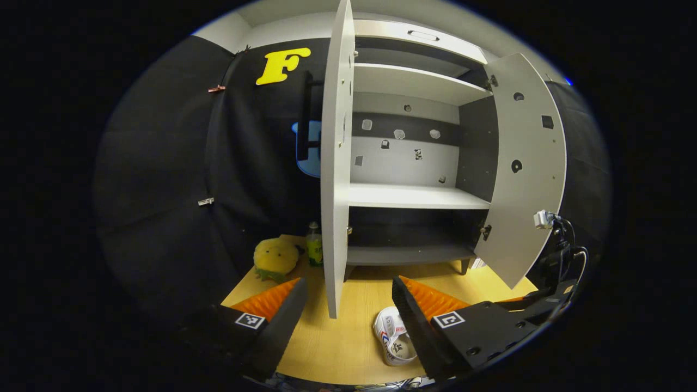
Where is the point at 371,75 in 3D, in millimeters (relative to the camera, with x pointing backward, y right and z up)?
(-436, 71, 462)

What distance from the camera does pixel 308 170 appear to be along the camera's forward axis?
2.465 ft

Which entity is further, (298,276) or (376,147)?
(376,147)

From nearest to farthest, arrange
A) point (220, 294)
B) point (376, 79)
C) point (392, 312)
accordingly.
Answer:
point (392, 312)
point (376, 79)
point (220, 294)

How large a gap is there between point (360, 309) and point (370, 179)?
1.780ft

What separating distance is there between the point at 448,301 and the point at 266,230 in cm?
90.8

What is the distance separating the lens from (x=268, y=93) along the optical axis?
646 mm

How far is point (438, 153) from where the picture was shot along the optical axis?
2.168 feet

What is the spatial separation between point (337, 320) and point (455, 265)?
0.515 m

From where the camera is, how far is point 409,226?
0.700 metres

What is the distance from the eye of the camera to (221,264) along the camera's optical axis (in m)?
0.717

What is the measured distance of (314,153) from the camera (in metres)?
0.733

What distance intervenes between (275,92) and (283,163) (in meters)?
0.428

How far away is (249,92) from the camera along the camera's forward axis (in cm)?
63.2

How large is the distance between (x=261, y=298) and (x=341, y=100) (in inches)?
9.58

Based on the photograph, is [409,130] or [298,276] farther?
[409,130]

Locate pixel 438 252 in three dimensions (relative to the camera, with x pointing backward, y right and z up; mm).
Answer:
(-500, 295, -201)

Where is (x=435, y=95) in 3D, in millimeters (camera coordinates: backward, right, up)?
(-523, 347, 475)

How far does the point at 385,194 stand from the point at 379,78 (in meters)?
0.454

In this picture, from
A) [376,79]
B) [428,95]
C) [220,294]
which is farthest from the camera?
[220,294]

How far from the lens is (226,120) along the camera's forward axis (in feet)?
2.156

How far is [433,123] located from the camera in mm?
624

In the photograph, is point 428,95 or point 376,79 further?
point 428,95
